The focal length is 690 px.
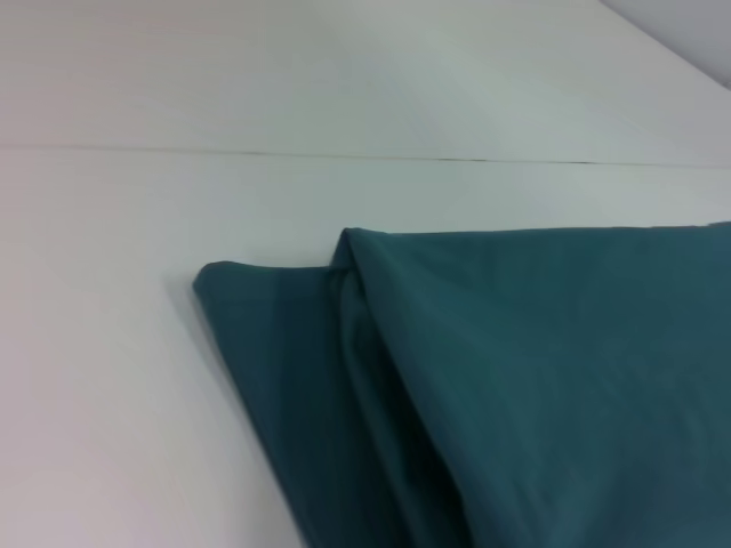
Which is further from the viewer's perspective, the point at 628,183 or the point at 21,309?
the point at 628,183

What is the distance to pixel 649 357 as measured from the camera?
342 mm

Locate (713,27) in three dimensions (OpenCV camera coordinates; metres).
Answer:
(0.477, -0.338, 0.945)

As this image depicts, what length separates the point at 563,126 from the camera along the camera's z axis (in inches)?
24.66

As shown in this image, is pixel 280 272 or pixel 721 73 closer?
pixel 280 272

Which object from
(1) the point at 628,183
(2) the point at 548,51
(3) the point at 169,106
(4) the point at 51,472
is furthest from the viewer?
(2) the point at 548,51

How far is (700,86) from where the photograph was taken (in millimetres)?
900

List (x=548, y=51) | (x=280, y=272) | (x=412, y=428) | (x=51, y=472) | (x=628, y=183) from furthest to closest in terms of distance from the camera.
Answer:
(x=548, y=51) > (x=628, y=183) > (x=280, y=272) > (x=412, y=428) > (x=51, y=472)

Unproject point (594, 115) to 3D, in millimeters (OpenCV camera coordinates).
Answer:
(228, -158, 678)

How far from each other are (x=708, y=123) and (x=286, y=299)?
0.664 metres

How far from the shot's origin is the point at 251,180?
389 mm

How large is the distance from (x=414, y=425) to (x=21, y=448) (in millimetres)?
133

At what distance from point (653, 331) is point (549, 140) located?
0.887 ft

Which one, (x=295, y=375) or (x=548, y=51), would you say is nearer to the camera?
(x=295, y=375)

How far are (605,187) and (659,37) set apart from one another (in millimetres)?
584

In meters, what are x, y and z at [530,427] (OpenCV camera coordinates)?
(0.067, 0.058, 0.271)

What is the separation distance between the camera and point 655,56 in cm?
93.3

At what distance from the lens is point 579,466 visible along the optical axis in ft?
0.885

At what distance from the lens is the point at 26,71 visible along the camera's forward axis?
400mm

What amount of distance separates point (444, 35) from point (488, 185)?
285mm

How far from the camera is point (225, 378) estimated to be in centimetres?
27.5

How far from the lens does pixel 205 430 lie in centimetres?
25.3

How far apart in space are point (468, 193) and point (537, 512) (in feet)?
0.860
